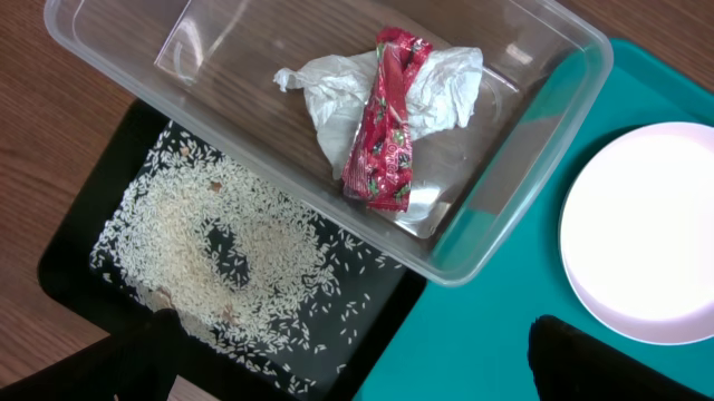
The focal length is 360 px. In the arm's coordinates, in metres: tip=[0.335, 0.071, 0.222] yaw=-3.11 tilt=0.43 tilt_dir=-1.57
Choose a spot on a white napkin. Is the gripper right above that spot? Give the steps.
White napkin: at (336, 78)
Going straight down, the gripper lands at: (353, 233)
Gap right in the picture: about -0.014 m
Gap up in the picture: about 0.118 m
Picture right, in the arm's axes = (cos(yaw), sin(yaw)) = (cos(-3.11), sin(-3.11)) = (-1.000, -0.032)
Picture up, in the arm's axes = (-sin(yaw), cos(yaw)) = (0.032, -1.000)
Move = gap right * picture right + gap up * picture up = -0.014 * (-1.000, -0.032) + 0.118 * (0.032, -1.000) = (0.018, -0.118) m
Target = tip + move = (0.335, 0.071) + (0.018, -0.118) = (0.353, -0.047) m
Distance to move = sqrt(0.018^2 + (-0.118)^2) = 0.119 m
Lined up (within 0.02 m)? 0.119 >= 0.02, so no
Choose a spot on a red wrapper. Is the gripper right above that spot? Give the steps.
Red wrapper: at (377, 167)
Going straight down, the gripper lands at: (353, 233)
Gap right in the picture: about 0.017 m
Gap up in the picture: about 0.054 m
Picture right, in the arm's axes = (cos(yaw), sin(yaw)) = (cos(-3.11), sin(-3.11)) = (-1.000, -0.032)
Picture up, in the arm's axes = (-sin(yaw), cos(yaw)) = (0.032, -1.000)
Move = gap right * picture right + gap up * picture up = 0.017 * (-1.000, -0.032) + 0.054 * (0.032, -1.000) = (-0.015, -0.055) m
Target = tip + move = (0.335, 0.071) + (-0.015, -0.055) = (0.320, 0.016) m
Distance to move = sqrt((-0.015)^2 + (-0.055)^2) = 0.057 m
Lined up (within 0.02 m)? 0.057 >= 0.02, so no
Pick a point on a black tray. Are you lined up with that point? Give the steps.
Black tray: at (75, 285)
Going straight down, the gripper lands at: (353, 233)
Gap right in the picture: about -0.239 m
Gap up in the picture: about -0.046 m
Picture right, in the arm's axes = (cos(yaw), sin(yaw)) = (cos(-3.11), sin(-3.11)) = (-1.000, -0.032)
Picture up, in the arm's axes = (-sin(yaw), cos(yaw)) = (0.032, -1.000)
Move = gap right * picture right + gap up * picture up = -0.239 * (-1.000, -0.032) + (-0.046) * (0.032, -1.000) = (0.238, 0.054) m
Target = tip + move = (0.335, 0.071) + (0.238, 0.054) = (0.573, 0.125) m
Distance to move = sqrt(0.238^2 + 0.054^2) = 0.244 m
Lined up (within 0.02 m)? 0.244 >= 0.02, so no
